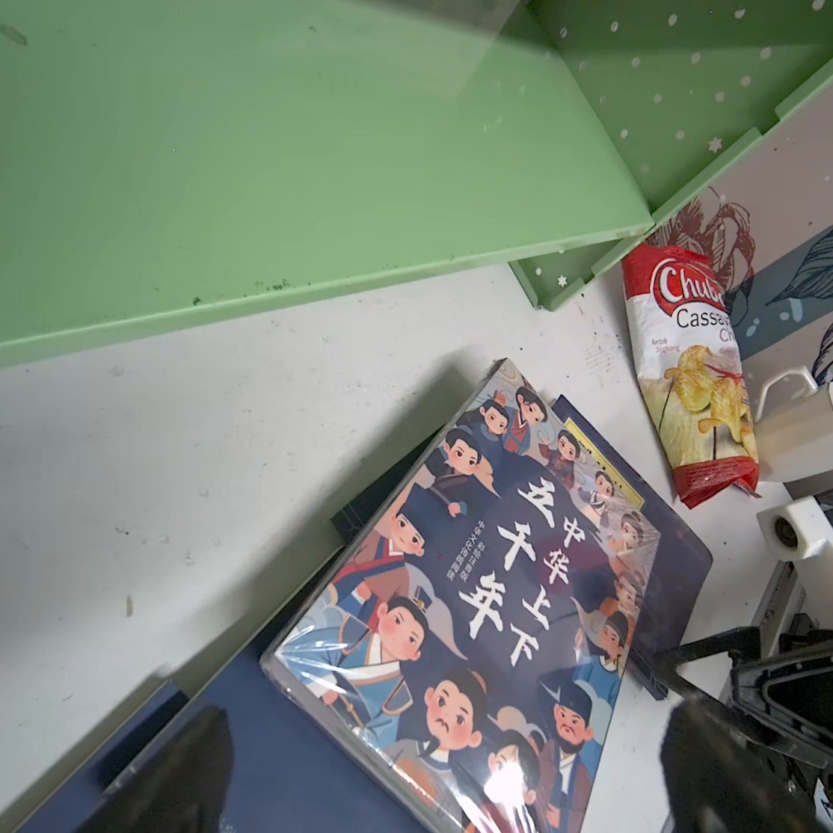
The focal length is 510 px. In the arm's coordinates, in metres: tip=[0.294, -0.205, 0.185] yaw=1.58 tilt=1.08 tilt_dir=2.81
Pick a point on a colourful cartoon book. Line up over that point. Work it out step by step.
Colourful cartoon book: pixel (451, 656)
Spot straight below the gripper: (226, 740)
Gap right in the picture ~ 0.089 m
Gap up in the picture ~ 0.033 m
Picture right, in the arm's axes = (cos(yaw), sin(yaw)) = (cos(1.58), sin(1.58)) = (-0.009, 1.000)
Picture up, in the arm's axes = (-sin(yaw), cos(yaw)) = (-1.000, -0.009)
Move = gap right * picture right + gap up * picture up = 0.089 * (-0.009, 1.000) + 0.033 * (-1.000, -0.009) = (-0.034, 0.089) m
Target = tip + move = (0.294, -0.205) + (-0.034, 0.089) = (0.260, -0.116) m
Length of the move = sqrt((-0.034)**2 + 0.089**2) = 0.095 m
Already lined up (within 0.02 m)? 0.095 >= 0.02, so no
